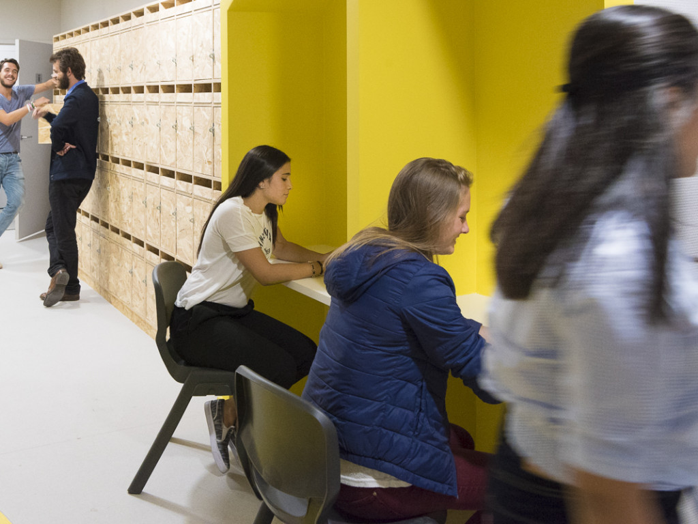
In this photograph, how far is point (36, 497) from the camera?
109 inches

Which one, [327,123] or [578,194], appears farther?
[327,123]

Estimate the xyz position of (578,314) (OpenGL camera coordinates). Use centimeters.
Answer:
(24, -5, -75)

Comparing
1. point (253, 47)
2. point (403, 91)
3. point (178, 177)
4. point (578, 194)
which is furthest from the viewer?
point (178, 177)

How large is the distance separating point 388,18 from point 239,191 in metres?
0.94

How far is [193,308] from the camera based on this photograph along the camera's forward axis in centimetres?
274

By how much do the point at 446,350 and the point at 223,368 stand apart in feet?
4.19

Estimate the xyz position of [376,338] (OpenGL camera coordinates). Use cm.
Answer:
(6, -17, -162)

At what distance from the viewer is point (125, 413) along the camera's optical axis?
11.8 ft

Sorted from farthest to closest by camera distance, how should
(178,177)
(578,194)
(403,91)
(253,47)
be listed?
1. (178,177)
2. (253,47)
3. (403,91)
4. (578,194)

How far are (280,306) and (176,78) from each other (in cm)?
177

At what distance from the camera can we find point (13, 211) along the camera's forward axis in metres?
6.54

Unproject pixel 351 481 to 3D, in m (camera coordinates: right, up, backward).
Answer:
(0.01, -0.49, -1.62)

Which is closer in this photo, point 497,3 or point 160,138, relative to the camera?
point 497,3

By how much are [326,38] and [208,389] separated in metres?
1.59

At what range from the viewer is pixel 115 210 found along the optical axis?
18.2ft

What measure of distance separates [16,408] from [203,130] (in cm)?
171

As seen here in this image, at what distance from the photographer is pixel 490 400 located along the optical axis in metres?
1.64

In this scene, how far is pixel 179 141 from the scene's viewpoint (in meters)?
4.24

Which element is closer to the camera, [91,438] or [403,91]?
[403,91]

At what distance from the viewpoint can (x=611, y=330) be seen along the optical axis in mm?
720

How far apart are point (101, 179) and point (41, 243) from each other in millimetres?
2661

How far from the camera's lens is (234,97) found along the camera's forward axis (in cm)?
306
